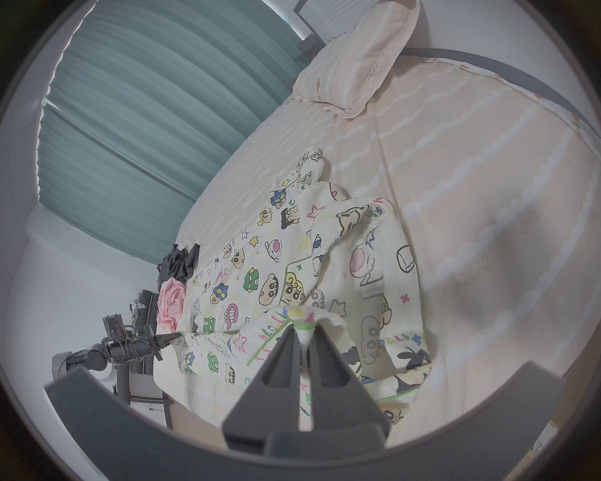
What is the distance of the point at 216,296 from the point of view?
350 millimetres

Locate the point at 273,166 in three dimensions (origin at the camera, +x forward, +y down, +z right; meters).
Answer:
(0.448, -0.219, -0.078)

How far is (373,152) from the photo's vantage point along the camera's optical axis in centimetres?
23.4

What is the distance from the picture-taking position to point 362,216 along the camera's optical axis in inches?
6.93

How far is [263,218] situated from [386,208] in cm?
24.7

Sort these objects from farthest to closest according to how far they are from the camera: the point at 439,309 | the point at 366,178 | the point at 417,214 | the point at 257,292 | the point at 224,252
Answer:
1. the point at 224,252
2. the point at 257,292
3. the point at 366,178
4. the point at 417,214
5. the point at 439,309

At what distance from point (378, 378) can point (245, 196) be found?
52.9 centimetres

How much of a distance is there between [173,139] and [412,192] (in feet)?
5.711

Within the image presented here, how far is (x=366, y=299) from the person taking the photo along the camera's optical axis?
6.15 inches

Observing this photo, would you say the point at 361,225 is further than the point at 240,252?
No

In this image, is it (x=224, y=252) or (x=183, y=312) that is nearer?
(x=224, y=252)

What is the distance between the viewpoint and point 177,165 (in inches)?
48.37

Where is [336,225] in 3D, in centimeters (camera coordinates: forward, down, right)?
(18.0, -1.8, 4.1)

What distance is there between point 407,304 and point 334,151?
0.948 feet

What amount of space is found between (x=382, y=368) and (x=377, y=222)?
0.477 ft

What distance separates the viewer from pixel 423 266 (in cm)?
13.7

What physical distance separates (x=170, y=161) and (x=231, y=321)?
1.677 m

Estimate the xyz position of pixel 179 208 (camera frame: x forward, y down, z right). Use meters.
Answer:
(1.553, -0.363, -1.362)

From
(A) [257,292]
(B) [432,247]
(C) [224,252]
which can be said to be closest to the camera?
(B) [432,247]

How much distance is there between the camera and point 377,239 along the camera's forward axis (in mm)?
156

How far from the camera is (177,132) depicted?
102.1 centimetres

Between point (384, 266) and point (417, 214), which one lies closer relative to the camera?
point (384, 266)

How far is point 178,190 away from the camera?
1400 millimetres
